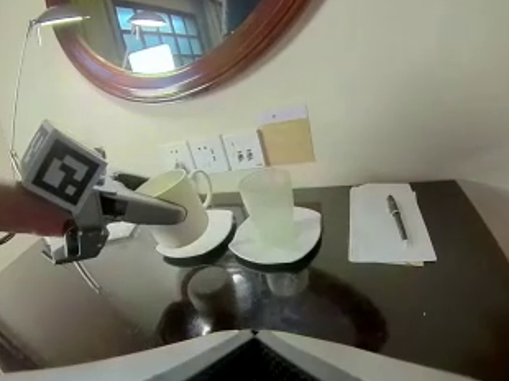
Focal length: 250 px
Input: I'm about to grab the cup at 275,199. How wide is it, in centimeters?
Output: 6.6cm
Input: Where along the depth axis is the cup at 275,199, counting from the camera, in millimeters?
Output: 327mm
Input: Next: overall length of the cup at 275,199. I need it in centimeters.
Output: 11.3cm
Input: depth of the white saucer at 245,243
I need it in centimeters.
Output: 39.5cm
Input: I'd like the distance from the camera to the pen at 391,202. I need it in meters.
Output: 0.387m
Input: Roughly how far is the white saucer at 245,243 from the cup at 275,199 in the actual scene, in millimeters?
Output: 106mm
